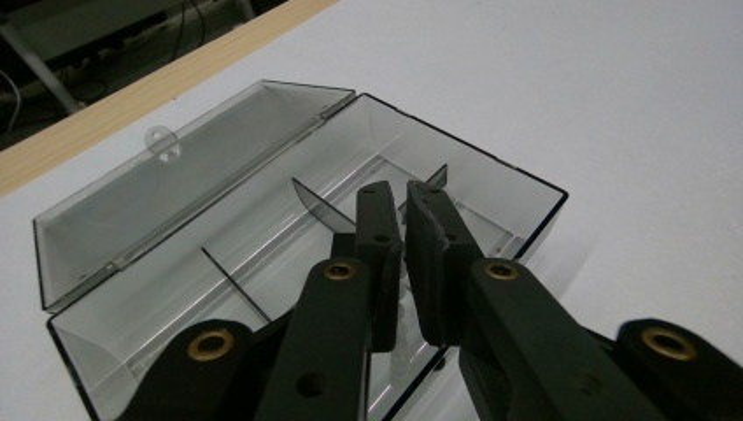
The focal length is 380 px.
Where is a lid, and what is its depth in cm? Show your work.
Location: (114, 220)
Edges: (39, 271), (293, 84)
Size in the image = √((293 − 39)² + (271 − 84)²) = 315 px
Real size ≈ 18.6 cm
Distance = focal length × real size / size in the image = 380 × 18.6 / 315 = 22.4 cm
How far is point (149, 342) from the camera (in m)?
0.183
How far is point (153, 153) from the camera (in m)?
0.269
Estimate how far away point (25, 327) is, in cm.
19.7
